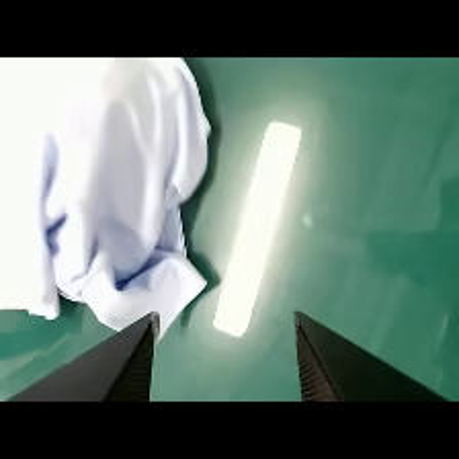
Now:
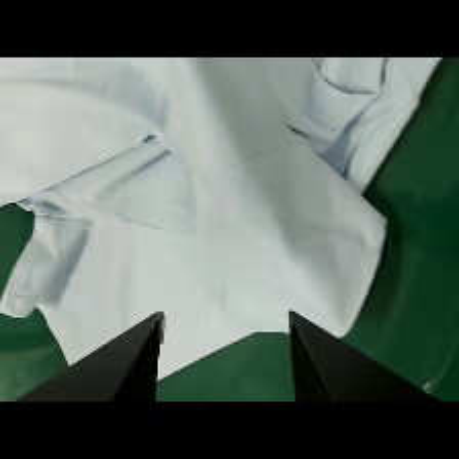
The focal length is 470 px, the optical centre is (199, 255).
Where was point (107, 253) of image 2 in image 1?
hidden
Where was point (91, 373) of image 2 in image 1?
on the gripper
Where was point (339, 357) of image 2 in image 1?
on the gripper
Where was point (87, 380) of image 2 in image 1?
on the gripper
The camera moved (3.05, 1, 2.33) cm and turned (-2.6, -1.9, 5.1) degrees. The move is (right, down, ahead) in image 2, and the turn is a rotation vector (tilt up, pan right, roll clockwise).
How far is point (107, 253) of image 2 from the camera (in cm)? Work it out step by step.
Same point in image 1: hidden, so can't triangulate
Depth by eye ≈ 39.8 cm
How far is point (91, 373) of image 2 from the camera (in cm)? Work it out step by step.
Same point in image 1: it moves with the camera, so can't triangulate
Depth by eye ≈ 11.8 cm
